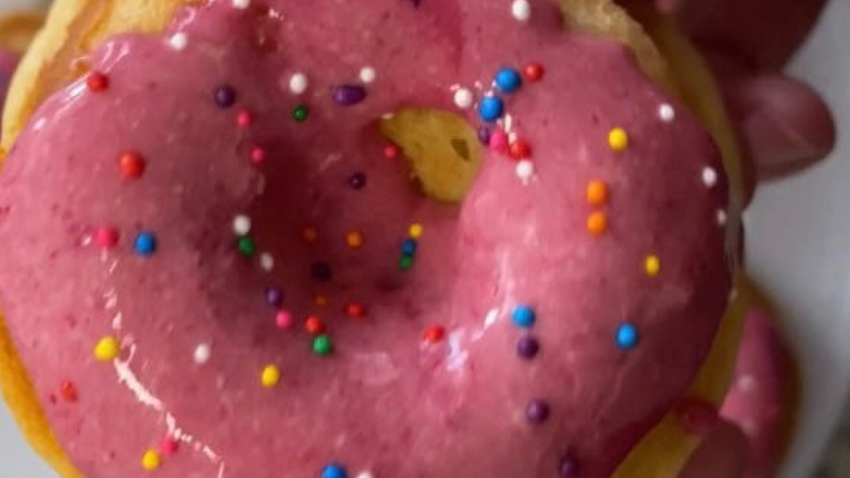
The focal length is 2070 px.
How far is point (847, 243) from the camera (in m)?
0.29
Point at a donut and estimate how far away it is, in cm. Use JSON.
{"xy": [356, 234], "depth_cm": 20.0}
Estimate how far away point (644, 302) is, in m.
0.19
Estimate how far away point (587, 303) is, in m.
0.19
